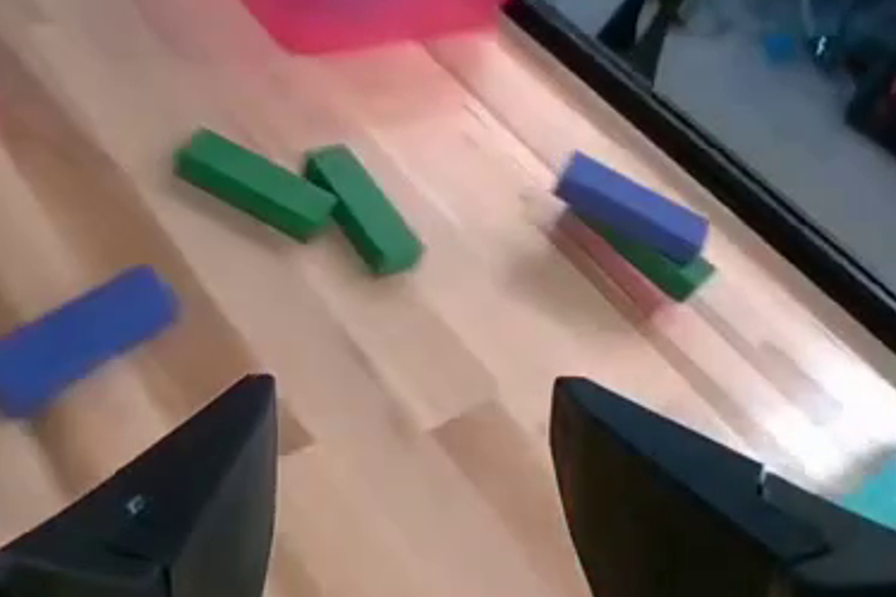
Working rightmost-first in the camera view, which should be grasped before the other, the green block at <219, 164> or the blue block at <44, 356>?
Answer: the green block
Suppose the image is mirrored top-to-bottom; is the green block at <219, 164> then positioned higher in it than the blue block at <44, 356>?
Answer: no
In a Cartesian frame with y pointing up over the image, would subtracting the y of the green block at <219, 164> from the y of the blue block at <44, 356> give a positive or negative number?
Answer: negative
Which direction, left or right, would a camera pan that heads toward the green block at <219, 164>?
Answer: left
